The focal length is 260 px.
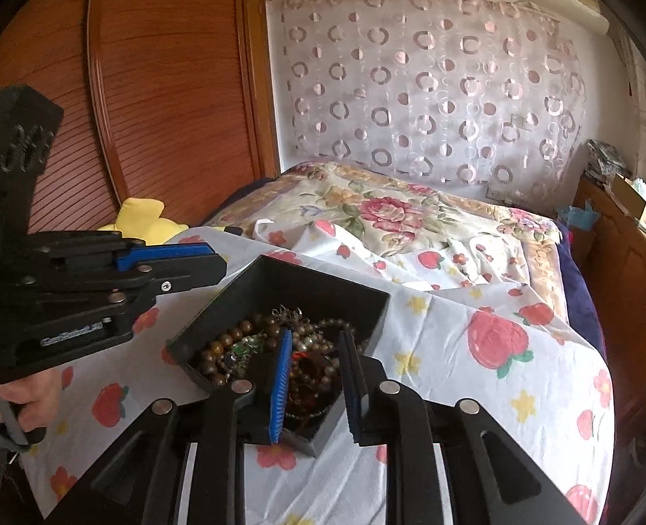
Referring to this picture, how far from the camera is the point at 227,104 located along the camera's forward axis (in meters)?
0.94

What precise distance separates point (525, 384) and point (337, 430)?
18.1 centimetres

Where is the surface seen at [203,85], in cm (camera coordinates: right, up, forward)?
(-46.3, 70.6, 78.8)

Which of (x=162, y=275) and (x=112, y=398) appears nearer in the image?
(x=162, y=275)

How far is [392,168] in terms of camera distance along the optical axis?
6.181 feet

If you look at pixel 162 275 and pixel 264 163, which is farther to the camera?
pixel 264 163

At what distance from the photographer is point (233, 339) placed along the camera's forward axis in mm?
218

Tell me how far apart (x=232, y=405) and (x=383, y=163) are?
2.05m

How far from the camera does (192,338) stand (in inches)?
7.28

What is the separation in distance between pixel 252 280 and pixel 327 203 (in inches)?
33.36

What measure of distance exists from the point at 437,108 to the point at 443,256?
1.32m

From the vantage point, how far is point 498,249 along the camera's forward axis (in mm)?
784

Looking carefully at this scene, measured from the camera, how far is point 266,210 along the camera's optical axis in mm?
940

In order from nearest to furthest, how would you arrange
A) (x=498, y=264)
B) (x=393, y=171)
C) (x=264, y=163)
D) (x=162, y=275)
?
(x=162, y=275) < (x=498, y=264) < (x=264, y=163) < (x=393, y=171)

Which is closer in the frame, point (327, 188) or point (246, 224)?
point (246, 224)

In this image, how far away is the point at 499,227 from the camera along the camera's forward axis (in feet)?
2.97

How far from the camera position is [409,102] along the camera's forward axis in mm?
1518

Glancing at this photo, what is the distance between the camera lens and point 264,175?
1.31 metres

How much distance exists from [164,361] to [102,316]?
185 millimetres

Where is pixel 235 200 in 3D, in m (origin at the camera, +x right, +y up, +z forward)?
(-0.381, 0.276, 1.088)

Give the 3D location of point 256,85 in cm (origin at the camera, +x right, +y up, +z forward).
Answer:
(-31.1, 85.1, 102.0)

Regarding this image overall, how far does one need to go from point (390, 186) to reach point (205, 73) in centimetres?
96.9

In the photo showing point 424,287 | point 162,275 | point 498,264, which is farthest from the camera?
point 498,264
